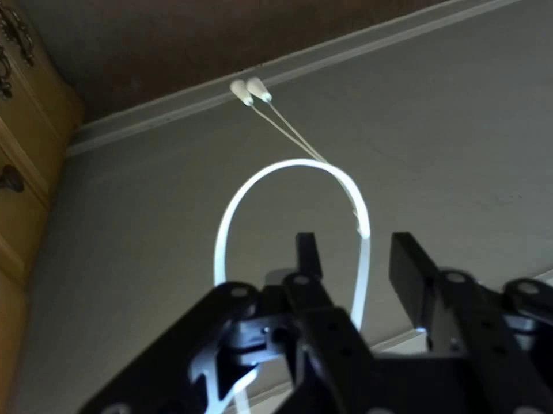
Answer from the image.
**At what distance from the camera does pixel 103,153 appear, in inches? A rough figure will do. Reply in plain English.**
The range from the camera to pixel 103,153 is 29 inches.

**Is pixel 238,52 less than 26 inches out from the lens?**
no

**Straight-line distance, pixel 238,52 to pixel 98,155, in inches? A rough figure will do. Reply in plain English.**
Pixel 238,52 and pixel 98,155 are 16 inches apart.

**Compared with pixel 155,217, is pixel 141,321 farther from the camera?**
no

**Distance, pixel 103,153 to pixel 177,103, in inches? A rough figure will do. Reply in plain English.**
The distance separating pixel 103,153 and pixel 177,103 is roughly 7 inches.

